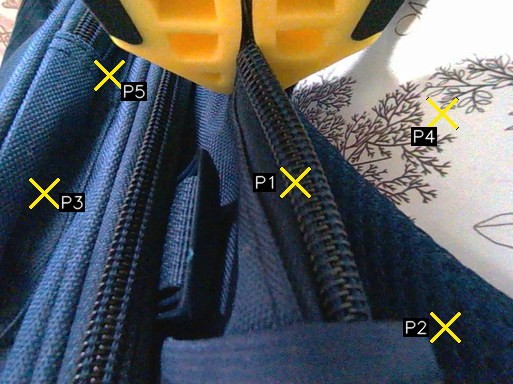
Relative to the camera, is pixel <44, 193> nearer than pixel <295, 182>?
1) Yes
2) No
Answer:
2
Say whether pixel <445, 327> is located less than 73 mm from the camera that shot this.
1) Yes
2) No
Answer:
1
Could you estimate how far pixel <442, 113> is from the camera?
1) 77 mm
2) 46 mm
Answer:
1
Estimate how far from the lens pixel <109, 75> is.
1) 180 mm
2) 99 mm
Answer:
2
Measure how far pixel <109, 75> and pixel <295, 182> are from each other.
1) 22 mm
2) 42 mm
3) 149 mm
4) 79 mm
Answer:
4
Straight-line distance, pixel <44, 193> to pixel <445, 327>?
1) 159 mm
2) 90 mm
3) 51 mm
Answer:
2
